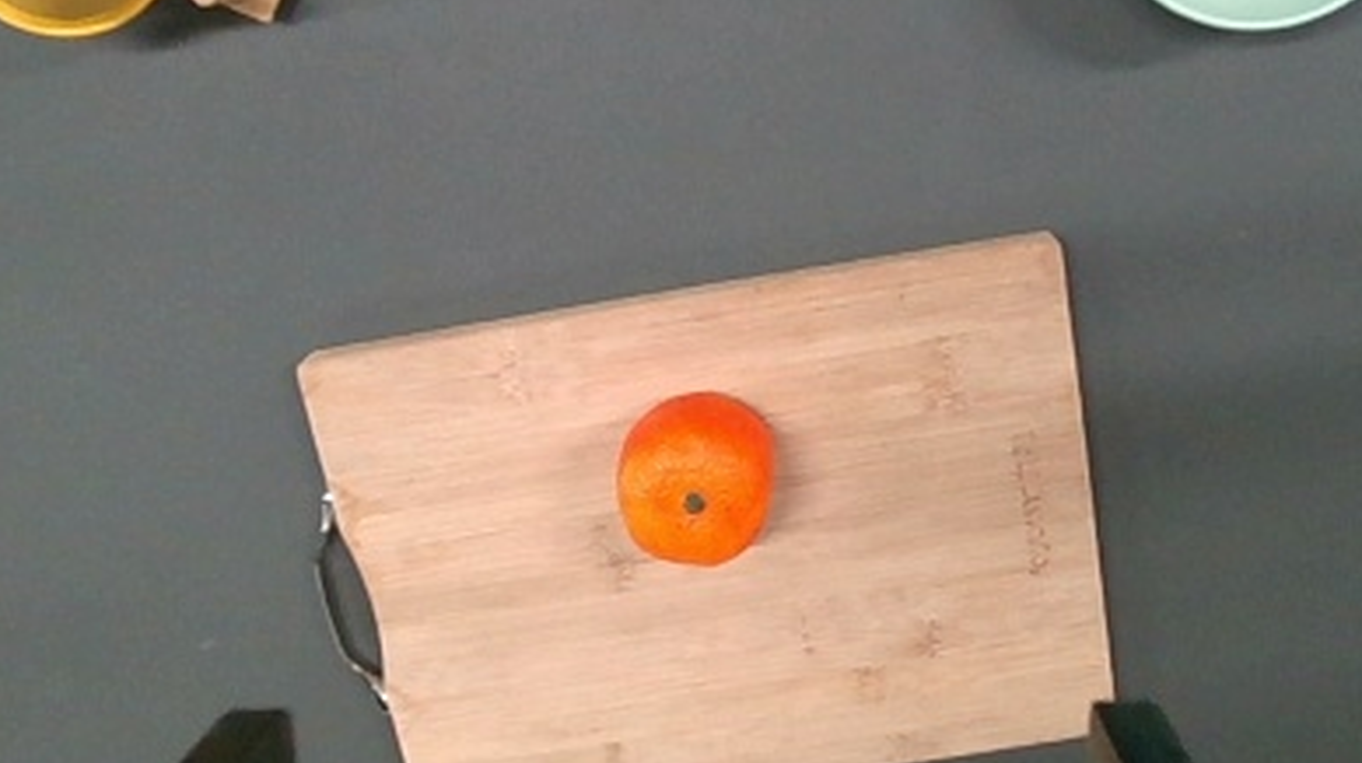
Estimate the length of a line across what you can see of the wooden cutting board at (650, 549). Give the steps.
True span ≈ 32.5 cm
Edges: (369, 594), (1088, 481)
Span in pixels = √((1088 - 369)² + (594 - 481)²) = 728 px
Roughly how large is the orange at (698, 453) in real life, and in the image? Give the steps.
True span ≈ 7.1 cm
Edges: (686, 563), (705, 392)
Span in pixels = √((705 - 686)² + (563 - 392)²) = 172 px
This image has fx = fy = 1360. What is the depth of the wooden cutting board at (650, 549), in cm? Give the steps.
Depth = focal length × true span / span in pixels = 1360 × 32.5 / 728 = 60.7 cm
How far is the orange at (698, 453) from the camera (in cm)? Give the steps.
Depth = focal length × true span / span in pixels = 1360 × 7.1 / 172 = 56.1 cm
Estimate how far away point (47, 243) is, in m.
0.581
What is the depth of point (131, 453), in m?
0.605
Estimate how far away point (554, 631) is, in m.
0.615
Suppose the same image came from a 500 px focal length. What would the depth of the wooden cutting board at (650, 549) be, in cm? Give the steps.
Depth = focal length × true span / span in pixels = 500 × 32.5 / 728 = 22.3 cm
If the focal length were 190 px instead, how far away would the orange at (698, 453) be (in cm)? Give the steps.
Depth = focal length × true span / span in pixels = 190 × 7.1 / 172 = 7.8 cm
